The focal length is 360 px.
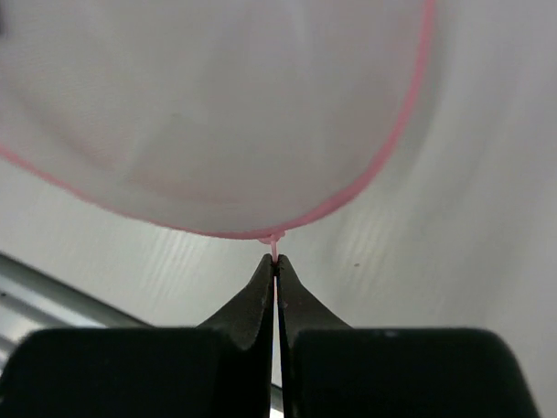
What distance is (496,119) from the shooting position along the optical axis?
0.200 meters

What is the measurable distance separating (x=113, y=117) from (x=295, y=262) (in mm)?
143

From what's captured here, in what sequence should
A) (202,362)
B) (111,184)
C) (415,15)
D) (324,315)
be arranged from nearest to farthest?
(202,362) < (324,315) < (415,15) < (111,184)

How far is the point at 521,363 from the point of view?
206 millimetres

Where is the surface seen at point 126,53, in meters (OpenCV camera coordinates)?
(-0.092, -0.094, 0.217)

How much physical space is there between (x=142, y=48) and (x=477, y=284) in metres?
0.244

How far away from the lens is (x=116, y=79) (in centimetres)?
21.8

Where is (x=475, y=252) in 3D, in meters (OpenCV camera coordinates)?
(0.114, 0.025, 0.205)

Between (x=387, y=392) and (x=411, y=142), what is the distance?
0.196 m

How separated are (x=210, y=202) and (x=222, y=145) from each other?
1.38 inches

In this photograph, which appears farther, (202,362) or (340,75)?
(340,75)

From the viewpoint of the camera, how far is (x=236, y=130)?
0.708 feet

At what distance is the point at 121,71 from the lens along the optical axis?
0.218 metres

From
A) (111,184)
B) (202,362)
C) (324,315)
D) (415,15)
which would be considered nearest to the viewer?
(202,362)

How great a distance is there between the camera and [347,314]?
21.6 cm

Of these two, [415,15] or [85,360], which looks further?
[415,15]

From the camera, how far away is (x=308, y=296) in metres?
0.100

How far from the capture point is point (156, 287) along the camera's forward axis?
0.750ft

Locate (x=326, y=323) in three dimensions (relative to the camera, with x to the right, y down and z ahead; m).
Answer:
(0.011, 0.025, 0.079)

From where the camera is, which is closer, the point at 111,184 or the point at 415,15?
the point at 415,15

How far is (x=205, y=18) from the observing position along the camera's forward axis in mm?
211

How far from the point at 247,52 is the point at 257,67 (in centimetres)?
1.0

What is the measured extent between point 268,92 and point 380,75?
0.215 ft
